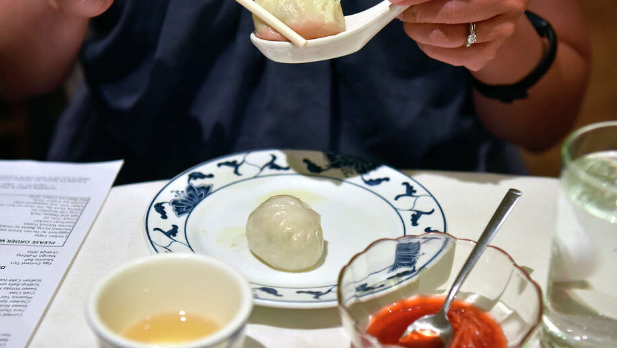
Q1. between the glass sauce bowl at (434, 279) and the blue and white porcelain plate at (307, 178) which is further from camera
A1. the blue and white porcelain plate

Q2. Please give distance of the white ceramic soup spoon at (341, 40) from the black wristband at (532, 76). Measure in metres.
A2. 0.152m

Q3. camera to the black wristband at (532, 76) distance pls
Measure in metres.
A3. 0.619m

